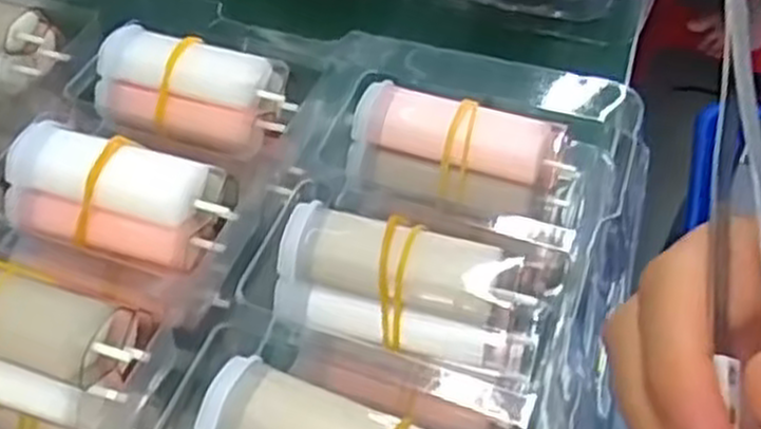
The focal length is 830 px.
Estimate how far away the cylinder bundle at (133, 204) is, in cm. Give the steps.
Edges: (5, 156), (233, 218)
Actual size ≈ 7.3 cm
Size in pixels = √((233 - 5)² + (218 - 156)²) = 236 px
Depth = focal length × actual size / size in pixels = 830 × 7.3 / 236 = 25.7 cm
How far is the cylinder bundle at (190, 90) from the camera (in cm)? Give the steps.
Edges: (95, 70), (284, 123)
Actual size ≈ 6.8 cm
Size in pixels = √((284 - 95)² + (123 - 70)²) = 196 px
Depth = focal length × actual size / size in pixels = 830 × 6.8 / 196 = 28.8 cm
